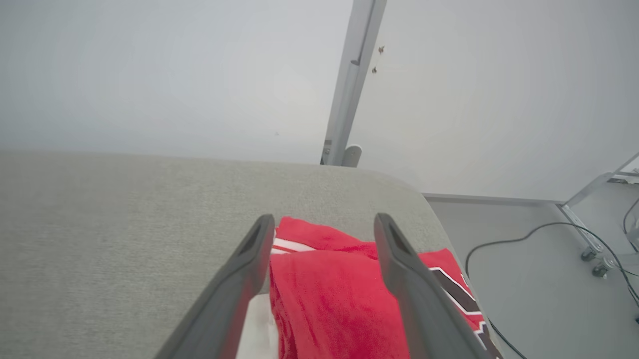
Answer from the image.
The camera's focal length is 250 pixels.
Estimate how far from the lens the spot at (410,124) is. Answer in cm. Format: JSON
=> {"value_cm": 70.1}
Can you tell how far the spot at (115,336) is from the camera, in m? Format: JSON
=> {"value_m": 0.194}
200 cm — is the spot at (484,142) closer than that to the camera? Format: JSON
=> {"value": true}
